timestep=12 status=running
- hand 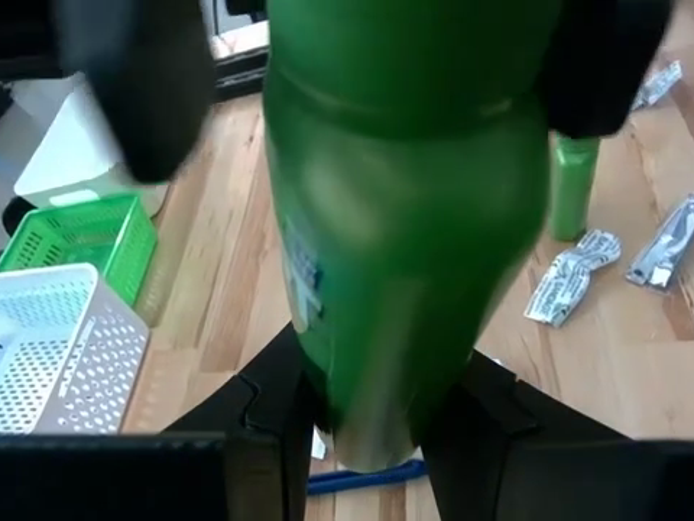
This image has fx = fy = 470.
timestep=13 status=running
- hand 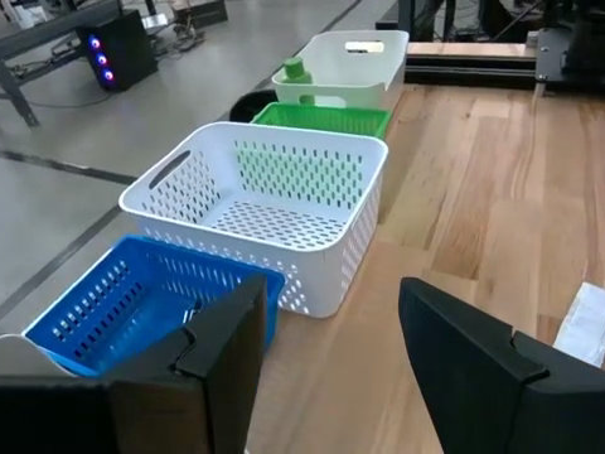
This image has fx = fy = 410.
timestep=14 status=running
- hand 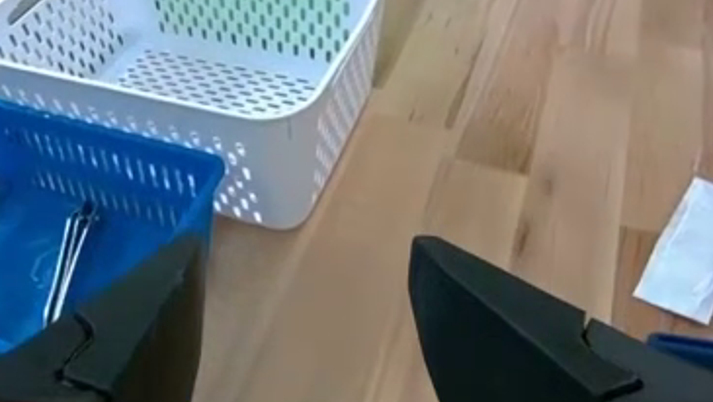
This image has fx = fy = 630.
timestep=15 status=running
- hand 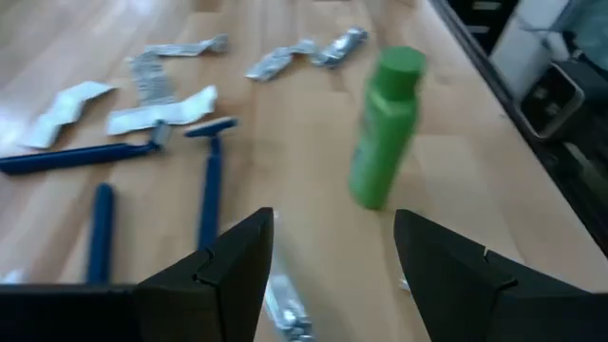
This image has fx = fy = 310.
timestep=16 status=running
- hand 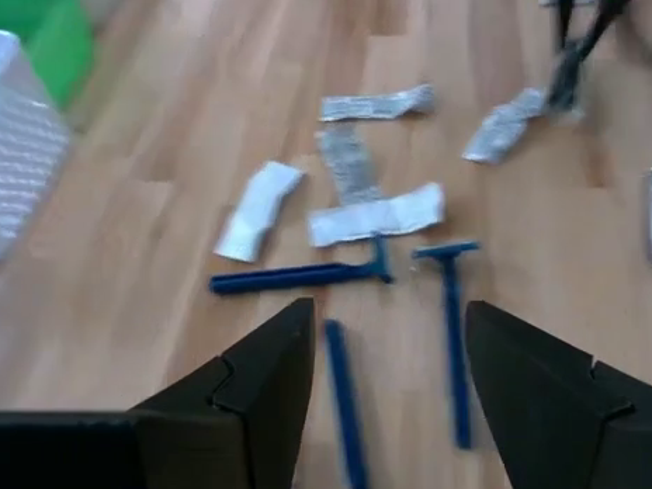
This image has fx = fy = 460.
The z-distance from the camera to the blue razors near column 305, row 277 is 27.8 centimeters.
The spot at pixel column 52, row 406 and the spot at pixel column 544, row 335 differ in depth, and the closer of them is the spot at pixel column 544, row 335.
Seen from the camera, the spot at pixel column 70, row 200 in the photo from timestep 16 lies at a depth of 34.8 centimeters.
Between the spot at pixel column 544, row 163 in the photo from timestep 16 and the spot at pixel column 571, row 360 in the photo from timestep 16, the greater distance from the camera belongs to the spot at pixel column 544, row 163 in the photo from timestep 16.
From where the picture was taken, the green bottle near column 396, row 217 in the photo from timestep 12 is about 4.4 centimeters away.
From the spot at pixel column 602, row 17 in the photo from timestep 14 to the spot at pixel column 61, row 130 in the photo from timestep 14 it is 34.7 centimeters.
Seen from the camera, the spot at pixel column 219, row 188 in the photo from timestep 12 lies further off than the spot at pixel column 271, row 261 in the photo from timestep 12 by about 8.2 centimeters.
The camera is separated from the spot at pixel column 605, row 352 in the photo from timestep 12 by 30.0 centimeters.
